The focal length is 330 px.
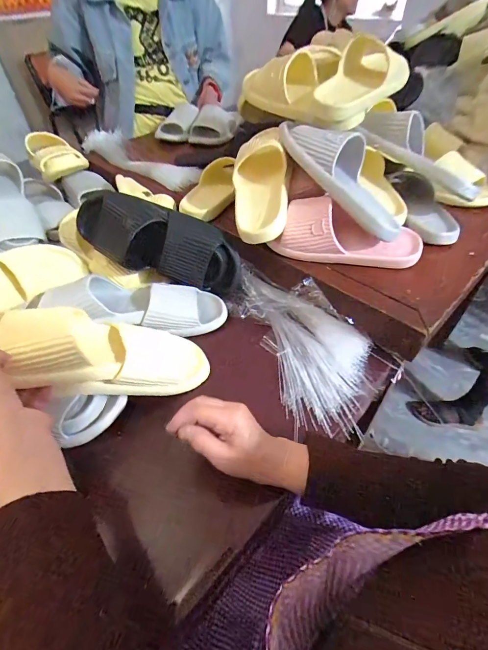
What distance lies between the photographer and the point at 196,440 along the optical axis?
34.6cm

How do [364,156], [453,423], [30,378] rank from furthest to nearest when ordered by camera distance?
[453,423] → [364,156] → [30,378]

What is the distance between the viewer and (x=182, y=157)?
38.11 inches

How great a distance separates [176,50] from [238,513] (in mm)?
1211

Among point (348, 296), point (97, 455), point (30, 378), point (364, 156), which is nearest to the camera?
point (30, 378)

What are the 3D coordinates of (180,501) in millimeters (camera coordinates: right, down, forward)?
(-83, 232, 438)

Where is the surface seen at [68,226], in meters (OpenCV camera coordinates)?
(-0.367, -0.206, 0.701)

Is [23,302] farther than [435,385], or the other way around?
[435,385]

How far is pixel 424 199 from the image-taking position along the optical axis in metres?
0.688

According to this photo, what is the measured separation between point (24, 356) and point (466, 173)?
34.99 inches

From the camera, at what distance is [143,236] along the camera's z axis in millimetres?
549

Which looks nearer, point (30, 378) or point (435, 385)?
point (30, 378)

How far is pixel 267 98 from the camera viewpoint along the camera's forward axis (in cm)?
58.3

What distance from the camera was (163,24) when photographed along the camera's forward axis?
93.9 centimetres

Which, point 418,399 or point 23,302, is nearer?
point 23,302

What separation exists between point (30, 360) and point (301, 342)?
35.8 cm

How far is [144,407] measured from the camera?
45.4 cm

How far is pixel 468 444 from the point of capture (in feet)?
4.021

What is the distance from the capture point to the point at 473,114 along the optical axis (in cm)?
93.8

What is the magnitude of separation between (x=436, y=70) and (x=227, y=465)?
131.9 cm

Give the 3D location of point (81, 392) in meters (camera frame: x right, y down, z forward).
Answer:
(-0.200, 0.083, 0.411)

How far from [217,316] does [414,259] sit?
0.327m

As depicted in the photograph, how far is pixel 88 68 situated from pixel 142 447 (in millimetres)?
1156
